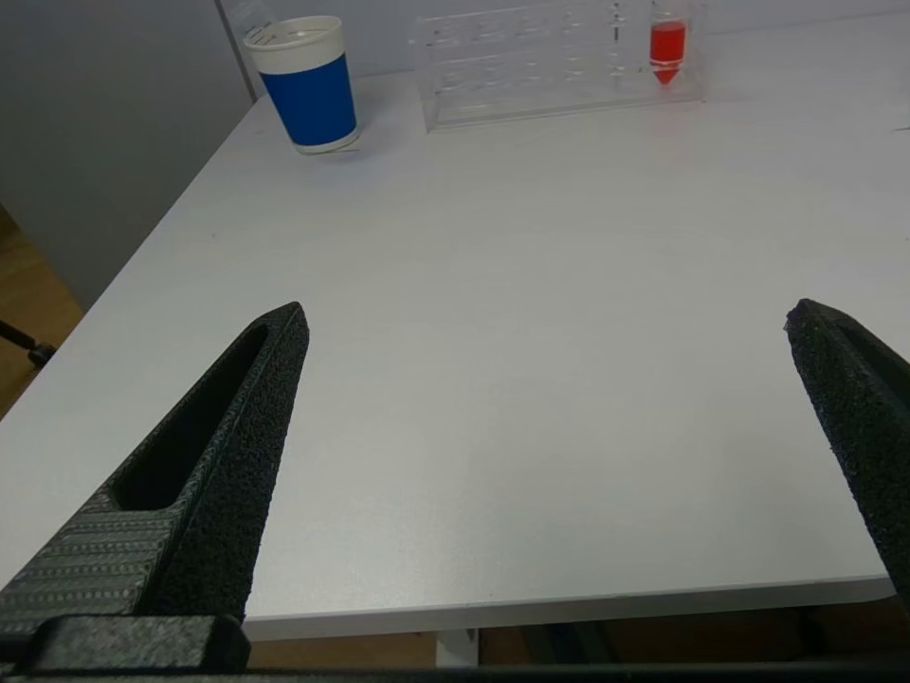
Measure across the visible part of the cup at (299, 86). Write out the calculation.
Physical size ≈ 6.6 cm
Opposite edges: (268, 92), (349, 79)
Size in pixels = √((349 − 268)² + (92 − 79)²) = 82 px
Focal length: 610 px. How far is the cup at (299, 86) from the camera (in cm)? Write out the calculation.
Distance = focal length × physical size ÷ size in pixels = 610 × 6.6 ÷ 82 = 49.1 cm
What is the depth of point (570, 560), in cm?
22.4
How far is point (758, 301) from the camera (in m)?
0.318
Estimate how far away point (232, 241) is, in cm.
43.3
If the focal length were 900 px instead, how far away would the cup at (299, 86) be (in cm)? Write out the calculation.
Distance = focal length × physical size ÷ size in pixels = 900 × 6.6 ÷ 82 = 72.4 cm
